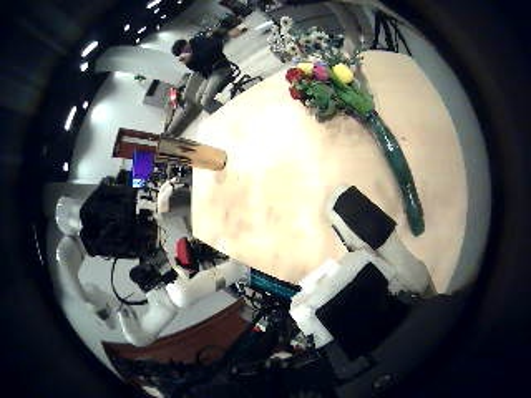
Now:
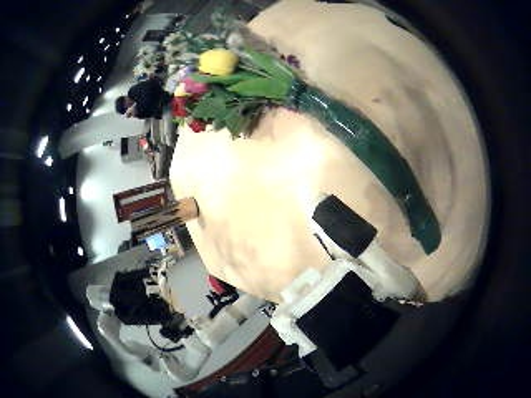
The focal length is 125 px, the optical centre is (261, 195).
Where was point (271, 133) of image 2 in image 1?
[339, 128]
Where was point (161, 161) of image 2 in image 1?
[180, 118]
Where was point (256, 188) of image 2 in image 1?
[310, 158]
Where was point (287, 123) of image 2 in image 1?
[351, 127]
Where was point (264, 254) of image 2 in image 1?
[287, 216]
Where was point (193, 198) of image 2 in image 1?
[224, 151]
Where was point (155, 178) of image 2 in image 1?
[165, 131]
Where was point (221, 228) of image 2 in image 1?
[247, 185]
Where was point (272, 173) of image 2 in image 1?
[329, 152]
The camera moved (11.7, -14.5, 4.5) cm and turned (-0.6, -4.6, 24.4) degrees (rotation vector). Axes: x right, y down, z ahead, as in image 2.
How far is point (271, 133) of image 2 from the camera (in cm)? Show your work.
Match in image 1: (339, 128)
Lens distortion: too large to triangulate
Depth by eye ≈ 21.4 cm
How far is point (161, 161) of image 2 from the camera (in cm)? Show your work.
Match in image 1: (180, 118)
Lens distortion: too large to triangulate
Depth by eye ≈ 333.8 cm
